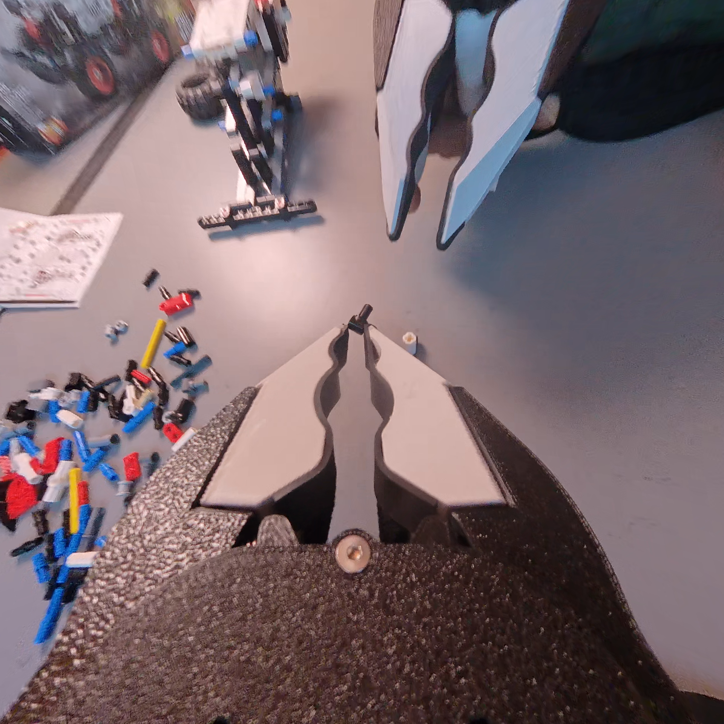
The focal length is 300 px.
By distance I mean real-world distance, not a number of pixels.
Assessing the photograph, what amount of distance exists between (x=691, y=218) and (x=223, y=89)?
34.4 cm

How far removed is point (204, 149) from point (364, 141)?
0.172 meters

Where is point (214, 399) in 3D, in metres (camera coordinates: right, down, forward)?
(-0.099, 0.025, 0.204)

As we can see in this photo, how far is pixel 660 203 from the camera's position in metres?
0.203

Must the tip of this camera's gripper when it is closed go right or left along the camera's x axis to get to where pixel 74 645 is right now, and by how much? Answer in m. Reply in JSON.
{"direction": "left", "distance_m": 0.042}

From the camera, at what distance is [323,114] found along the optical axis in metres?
0.305

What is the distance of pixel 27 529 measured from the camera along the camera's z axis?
0.190 m

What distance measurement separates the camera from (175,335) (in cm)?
22.7

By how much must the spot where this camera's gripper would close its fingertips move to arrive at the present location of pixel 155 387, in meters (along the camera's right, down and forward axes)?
(-0.146, 0.033, 0.062)

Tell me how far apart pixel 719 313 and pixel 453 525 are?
22.0 cm

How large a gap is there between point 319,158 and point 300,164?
1.8 cm

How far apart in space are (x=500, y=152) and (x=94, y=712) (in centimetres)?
18.6

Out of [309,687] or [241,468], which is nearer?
[309,687]

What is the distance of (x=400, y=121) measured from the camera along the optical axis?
13.9 centimetres

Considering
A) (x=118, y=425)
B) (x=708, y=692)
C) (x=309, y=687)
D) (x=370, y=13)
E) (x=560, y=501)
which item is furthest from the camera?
(x=370, y=13)

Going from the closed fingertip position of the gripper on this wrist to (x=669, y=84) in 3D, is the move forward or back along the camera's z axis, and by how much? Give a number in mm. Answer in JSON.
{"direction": "forward", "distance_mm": 62}

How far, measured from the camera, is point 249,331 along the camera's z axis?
220mm

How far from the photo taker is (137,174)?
320 mm

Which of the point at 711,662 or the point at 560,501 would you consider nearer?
the point at 560,501

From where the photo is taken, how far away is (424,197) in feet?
0.792

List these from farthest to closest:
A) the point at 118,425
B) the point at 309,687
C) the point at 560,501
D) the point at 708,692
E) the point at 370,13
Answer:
the point at 370,13 > the point at 118,425 > the point at 708,692 > the point at 560,501 > the point at 309,687

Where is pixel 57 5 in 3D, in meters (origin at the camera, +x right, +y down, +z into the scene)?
(-0.313, -0.367, 0.313)

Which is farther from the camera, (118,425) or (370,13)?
(370,13)

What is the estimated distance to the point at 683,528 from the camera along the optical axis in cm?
13.7

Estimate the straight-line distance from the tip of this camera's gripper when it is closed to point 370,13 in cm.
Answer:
45.9

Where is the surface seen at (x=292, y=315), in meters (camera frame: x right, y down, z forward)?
(-0.051, -0.033, 0.219)
